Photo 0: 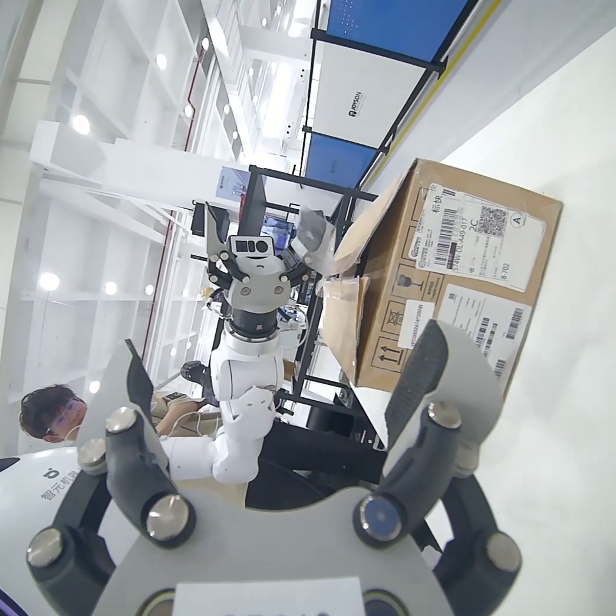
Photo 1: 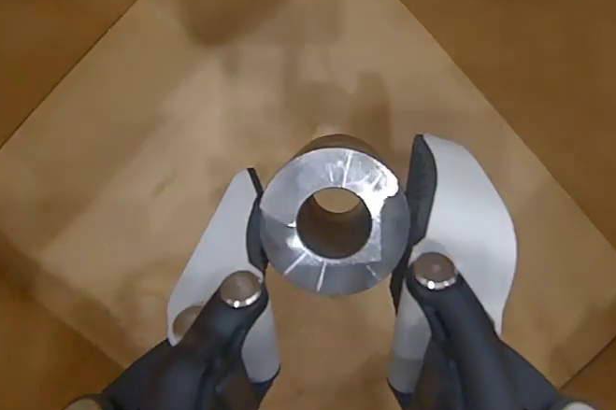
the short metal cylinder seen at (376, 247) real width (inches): 1.4
